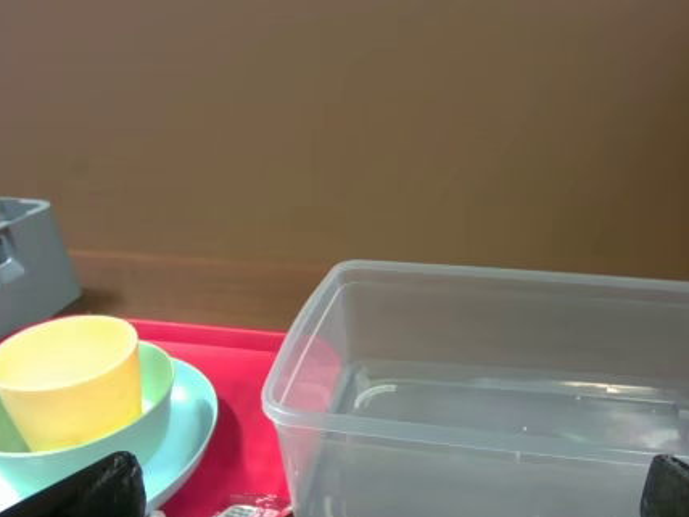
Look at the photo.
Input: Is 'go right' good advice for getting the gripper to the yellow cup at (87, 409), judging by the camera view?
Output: no
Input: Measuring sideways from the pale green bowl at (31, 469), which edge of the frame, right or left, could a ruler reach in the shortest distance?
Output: left
